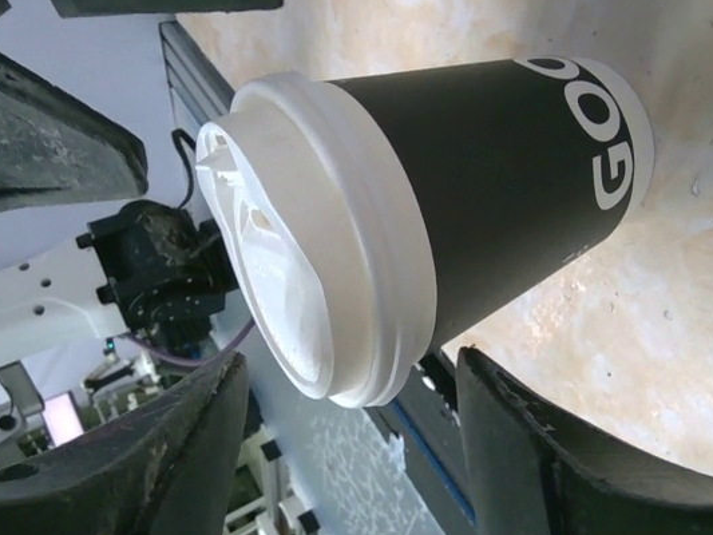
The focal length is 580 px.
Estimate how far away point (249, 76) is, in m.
0.46
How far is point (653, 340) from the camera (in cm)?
20.2
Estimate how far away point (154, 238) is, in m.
0.42
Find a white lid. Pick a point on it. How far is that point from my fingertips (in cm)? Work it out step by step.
Where the fingertips would meet: at (351, 358), depth ~ 14.9 cm
White lid: at (301, 177), depth ~ 11.9 cm
Ahead = object depth - fingertip depth = 11.9 - 14.9 = -3.0 cm
Right of the fingertips ~ -0.9 cm
Down from the fingertips ~ -4.1 cm
Distance = sqrt(ahead**2 + right**2 + down**2) = sqrt((-3.0)**2 + (-0.9)**2 + (-4.1)**2) = 5.2 cm
